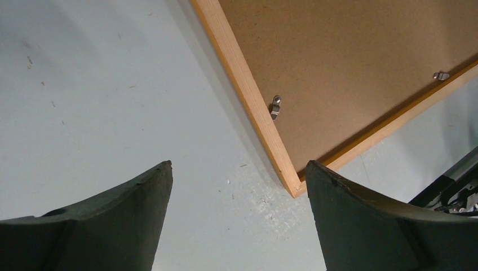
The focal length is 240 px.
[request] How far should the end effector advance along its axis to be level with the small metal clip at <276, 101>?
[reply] 9.0 cm
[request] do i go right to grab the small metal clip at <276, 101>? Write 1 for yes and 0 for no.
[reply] 1
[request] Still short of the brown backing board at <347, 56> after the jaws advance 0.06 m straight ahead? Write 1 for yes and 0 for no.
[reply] 1
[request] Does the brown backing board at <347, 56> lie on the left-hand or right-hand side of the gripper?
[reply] right
